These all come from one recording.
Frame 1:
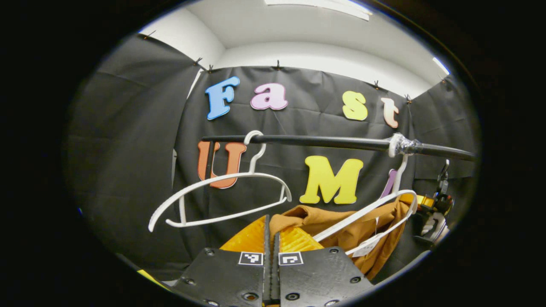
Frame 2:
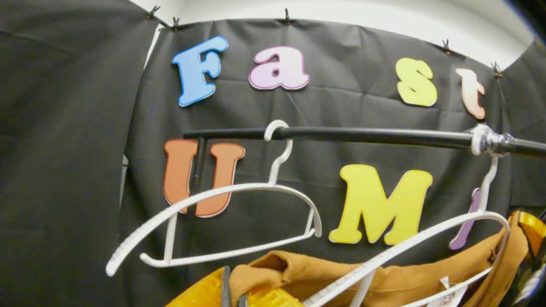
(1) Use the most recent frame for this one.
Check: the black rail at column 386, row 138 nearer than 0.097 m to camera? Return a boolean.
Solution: False
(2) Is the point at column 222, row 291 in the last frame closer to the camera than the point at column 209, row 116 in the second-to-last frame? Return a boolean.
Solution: True
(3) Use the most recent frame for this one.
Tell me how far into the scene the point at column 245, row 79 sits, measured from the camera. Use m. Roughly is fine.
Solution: 0.79 m
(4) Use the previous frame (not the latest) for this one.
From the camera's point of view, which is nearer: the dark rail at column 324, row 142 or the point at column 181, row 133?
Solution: The dark rail at column 324, row 142
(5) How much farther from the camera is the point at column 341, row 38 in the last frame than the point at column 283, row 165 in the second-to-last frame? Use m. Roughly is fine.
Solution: 0.10 m
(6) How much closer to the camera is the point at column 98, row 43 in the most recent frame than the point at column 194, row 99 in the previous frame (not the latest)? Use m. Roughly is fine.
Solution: 0.16 m
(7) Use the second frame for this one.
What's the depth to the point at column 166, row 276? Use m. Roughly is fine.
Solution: 0.71 m
